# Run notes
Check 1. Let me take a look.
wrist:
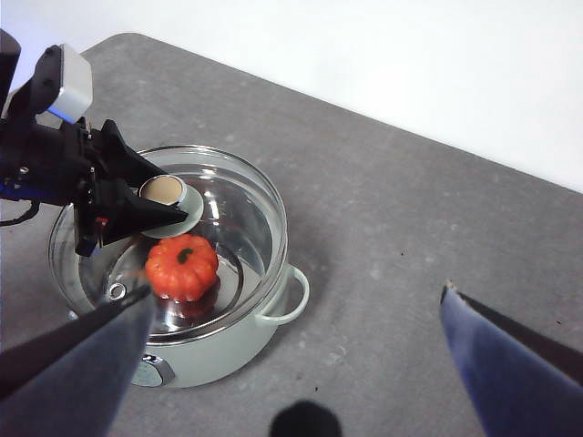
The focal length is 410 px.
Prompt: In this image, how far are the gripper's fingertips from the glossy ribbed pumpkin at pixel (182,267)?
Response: approx. 13.7 inches

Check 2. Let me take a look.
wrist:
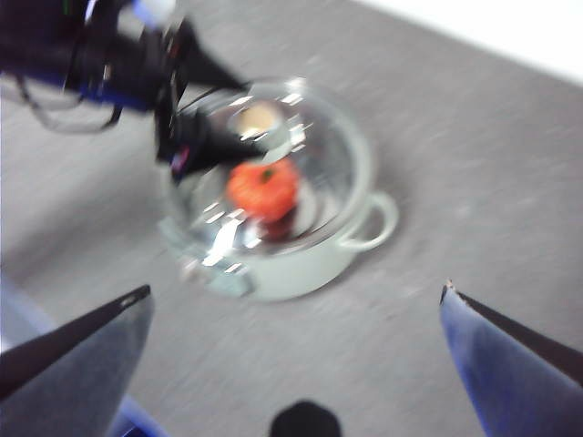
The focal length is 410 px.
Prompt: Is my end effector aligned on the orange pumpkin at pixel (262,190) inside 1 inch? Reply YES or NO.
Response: NO

